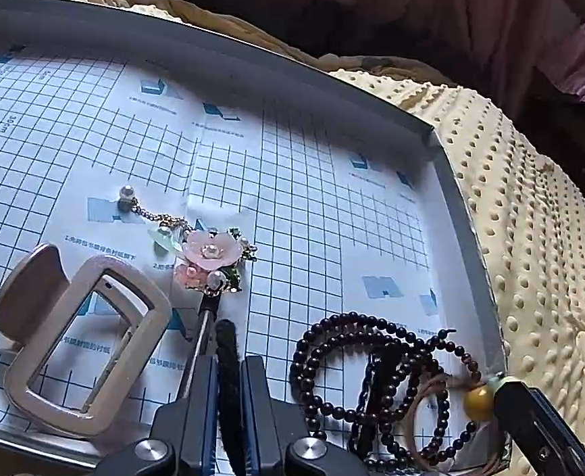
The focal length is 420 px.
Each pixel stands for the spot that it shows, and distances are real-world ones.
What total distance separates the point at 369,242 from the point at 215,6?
87.2 centimetres

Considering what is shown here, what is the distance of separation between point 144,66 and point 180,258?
15.5 cm

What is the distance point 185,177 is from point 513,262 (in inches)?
9.80

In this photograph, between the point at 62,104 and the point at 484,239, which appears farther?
the point at 484,239

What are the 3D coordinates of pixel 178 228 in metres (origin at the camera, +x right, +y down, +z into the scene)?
(-0.053, -0.004, 0.189)

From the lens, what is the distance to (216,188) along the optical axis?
0.705 ft

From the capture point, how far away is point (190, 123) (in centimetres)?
23.7

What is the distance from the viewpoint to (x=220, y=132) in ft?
0.799

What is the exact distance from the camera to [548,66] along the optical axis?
0.982m

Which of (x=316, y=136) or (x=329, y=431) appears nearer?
(x=329, y=431)

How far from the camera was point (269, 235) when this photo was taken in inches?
8.35

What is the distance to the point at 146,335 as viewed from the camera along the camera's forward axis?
0.126 meters

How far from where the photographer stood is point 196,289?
0.158 m

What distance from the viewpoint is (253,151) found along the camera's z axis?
0.244 meters

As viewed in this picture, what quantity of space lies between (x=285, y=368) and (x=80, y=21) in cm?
24.7

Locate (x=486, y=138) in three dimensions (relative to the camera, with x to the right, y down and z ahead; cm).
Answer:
(20.7, -10.6, 39.9)

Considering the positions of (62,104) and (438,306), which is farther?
(438,306)

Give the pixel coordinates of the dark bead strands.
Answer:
[369,374]
